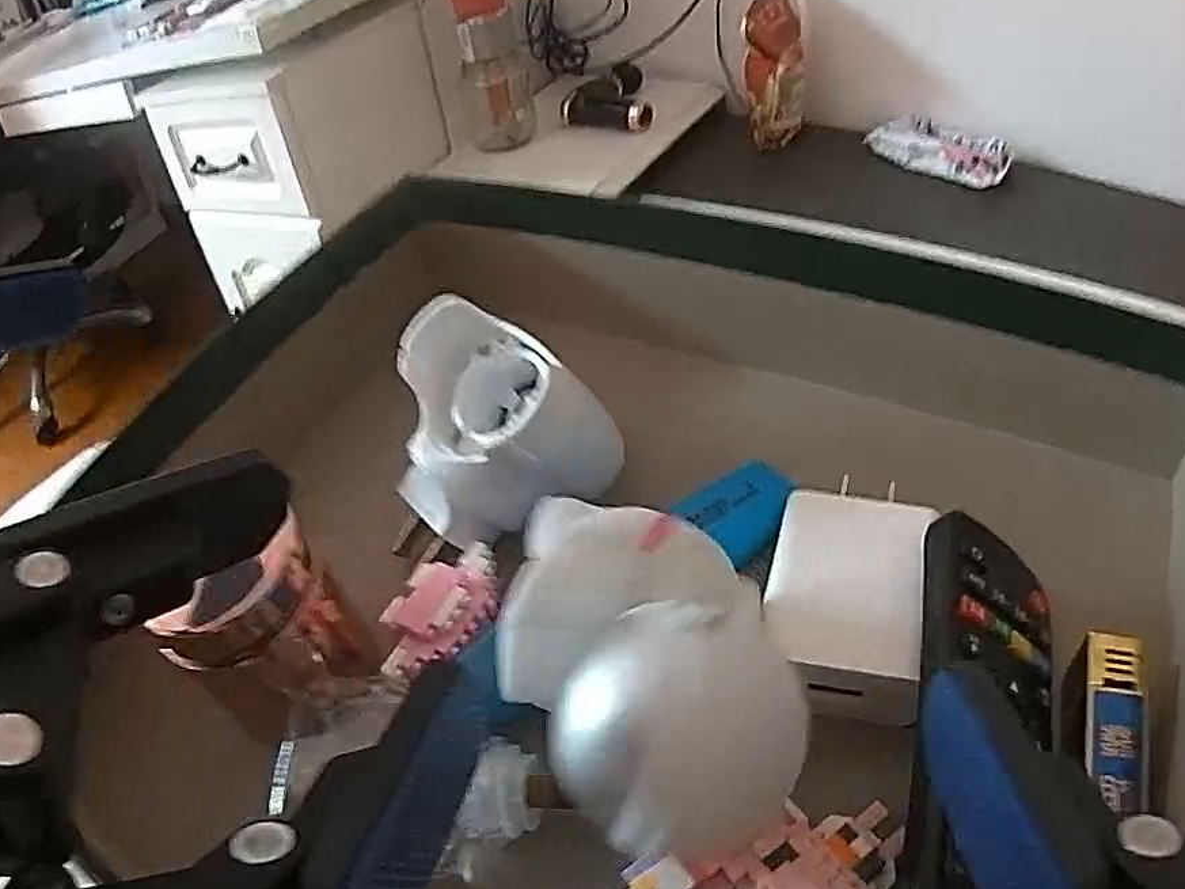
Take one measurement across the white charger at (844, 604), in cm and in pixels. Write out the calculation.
Physical size ≈ 5.3 cm
Endpoints: (830, 716), (859, 498)
Size in the image = √((859 - 830)² + (716 - 498)²) = 220 px
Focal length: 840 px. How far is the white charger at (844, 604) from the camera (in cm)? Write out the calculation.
Distance = focal length · physical size / size in the image = 840 · 5.3 / 220 = 20.2 cm
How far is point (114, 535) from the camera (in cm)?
9.5
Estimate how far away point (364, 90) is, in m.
0.902
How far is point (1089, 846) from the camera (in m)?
0.072
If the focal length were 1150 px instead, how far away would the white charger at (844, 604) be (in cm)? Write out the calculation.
Distance = focal length · physical size / size in the image = 1150 · 5.3 / 220 = 27.7 cm
